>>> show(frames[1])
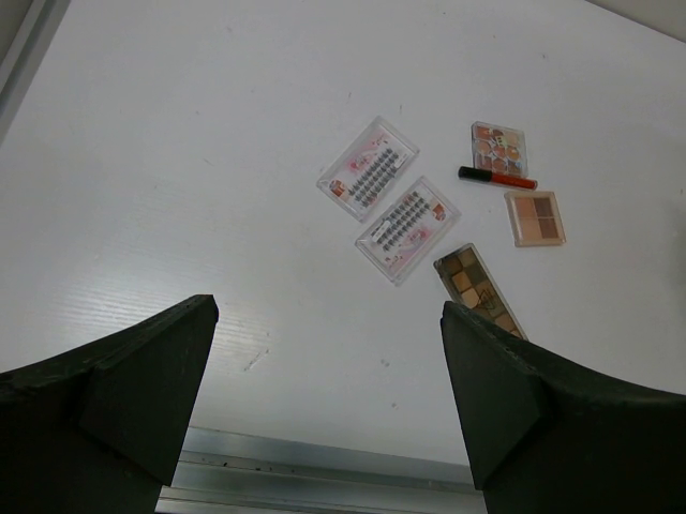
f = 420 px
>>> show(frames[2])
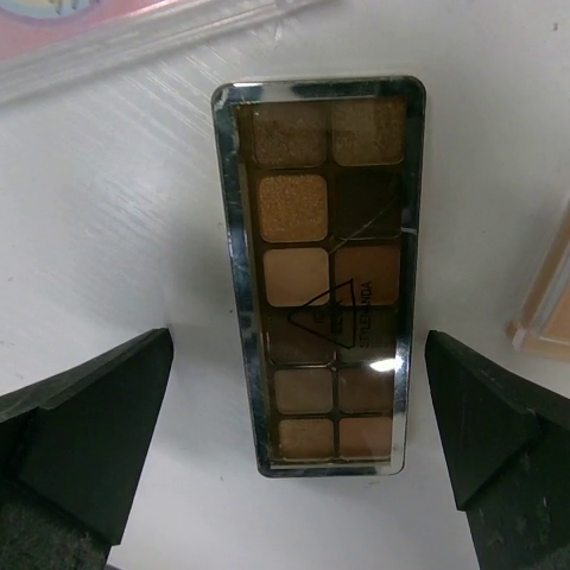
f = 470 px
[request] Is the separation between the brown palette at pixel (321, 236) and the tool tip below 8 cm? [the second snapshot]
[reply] Yes.
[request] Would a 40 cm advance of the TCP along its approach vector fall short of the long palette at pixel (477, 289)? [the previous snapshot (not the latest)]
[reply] No.
